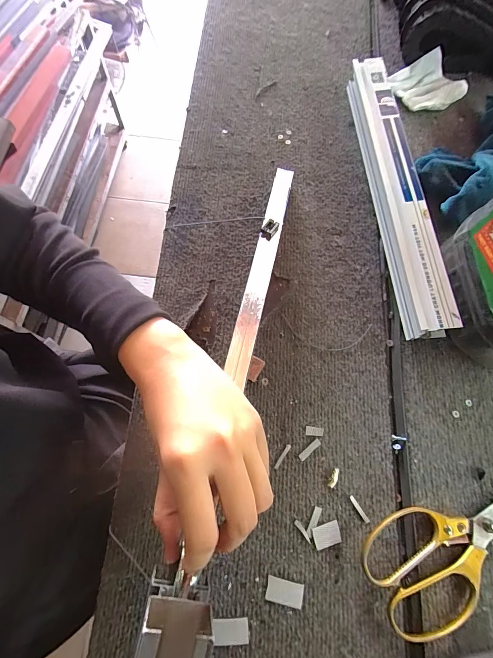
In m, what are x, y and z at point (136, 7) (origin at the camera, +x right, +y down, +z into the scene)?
(-0.582, -1.696, 1.691)

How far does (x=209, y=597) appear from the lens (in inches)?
10.39

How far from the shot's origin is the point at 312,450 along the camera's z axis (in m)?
0.303

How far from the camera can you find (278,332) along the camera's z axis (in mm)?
338

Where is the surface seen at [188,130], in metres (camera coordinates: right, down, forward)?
(-0.075, -0.256, 0.413)

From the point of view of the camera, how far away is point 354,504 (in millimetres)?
289

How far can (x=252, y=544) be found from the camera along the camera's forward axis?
27.8cm

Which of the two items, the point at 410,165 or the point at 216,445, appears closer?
the point at 216,445

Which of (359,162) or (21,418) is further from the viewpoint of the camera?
(359,162)

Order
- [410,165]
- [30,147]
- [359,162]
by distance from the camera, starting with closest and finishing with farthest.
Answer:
[410,165] → [359,162] → [30,147]

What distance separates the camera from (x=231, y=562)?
272mm

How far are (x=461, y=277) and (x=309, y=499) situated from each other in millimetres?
259

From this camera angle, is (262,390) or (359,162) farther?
(359,162)

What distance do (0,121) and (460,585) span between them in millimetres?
1169

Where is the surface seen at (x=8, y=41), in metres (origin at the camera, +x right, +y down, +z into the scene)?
(-0.725, -0.874, 0.974)

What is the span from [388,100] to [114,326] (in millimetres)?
408

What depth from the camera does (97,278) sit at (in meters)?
0.259

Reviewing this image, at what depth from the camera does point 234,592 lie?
267mm

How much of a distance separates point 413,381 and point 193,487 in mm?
252

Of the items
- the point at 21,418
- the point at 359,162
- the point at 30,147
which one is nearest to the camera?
the point at 21,418

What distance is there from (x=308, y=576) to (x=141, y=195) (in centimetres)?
165.5

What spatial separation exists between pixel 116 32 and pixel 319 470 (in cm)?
217.5

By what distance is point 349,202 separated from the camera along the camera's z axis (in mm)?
387
